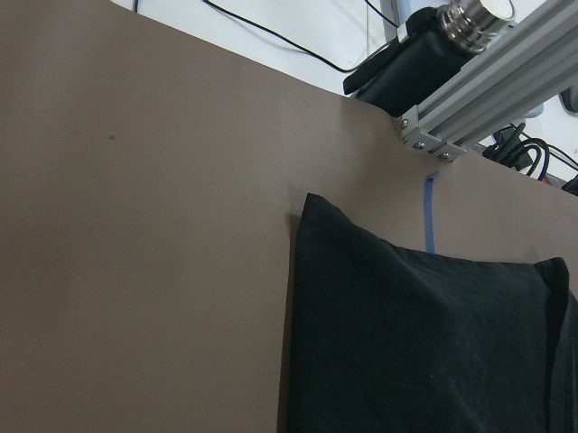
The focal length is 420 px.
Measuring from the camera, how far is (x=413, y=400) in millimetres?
308

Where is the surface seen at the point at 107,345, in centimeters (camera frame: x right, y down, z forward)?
(-10.4, 7.3, 24.1)

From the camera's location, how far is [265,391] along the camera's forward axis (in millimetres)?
273

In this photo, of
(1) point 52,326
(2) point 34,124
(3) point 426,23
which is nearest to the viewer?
(1) point 52,326

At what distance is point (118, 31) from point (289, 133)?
0.500 feet

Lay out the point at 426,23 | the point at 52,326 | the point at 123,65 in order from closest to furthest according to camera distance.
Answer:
the point at 52,326
the point at 123,65
the point at 426,23

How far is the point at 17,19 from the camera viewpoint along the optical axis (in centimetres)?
28.5

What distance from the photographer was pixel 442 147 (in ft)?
1.346

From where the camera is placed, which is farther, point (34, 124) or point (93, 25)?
point (93, 25)

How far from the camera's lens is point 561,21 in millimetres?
281

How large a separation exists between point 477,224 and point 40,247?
1.253 feet

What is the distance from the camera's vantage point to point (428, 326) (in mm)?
335

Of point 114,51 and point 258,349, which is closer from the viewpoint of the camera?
point 258,349

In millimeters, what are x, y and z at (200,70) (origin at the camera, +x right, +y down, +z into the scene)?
(-72, -120, 339)

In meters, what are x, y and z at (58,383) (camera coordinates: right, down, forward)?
(-0.124, 0.089, 0.224)

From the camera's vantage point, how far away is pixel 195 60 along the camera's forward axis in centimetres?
34.0

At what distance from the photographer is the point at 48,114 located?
0.893 ft

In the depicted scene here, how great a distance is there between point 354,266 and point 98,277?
182mm

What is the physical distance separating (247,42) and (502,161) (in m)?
0.393

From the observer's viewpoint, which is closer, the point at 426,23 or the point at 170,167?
the point at 170,167

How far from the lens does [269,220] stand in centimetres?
31.9

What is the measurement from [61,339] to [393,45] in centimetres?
36.4

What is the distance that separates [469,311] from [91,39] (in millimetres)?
375
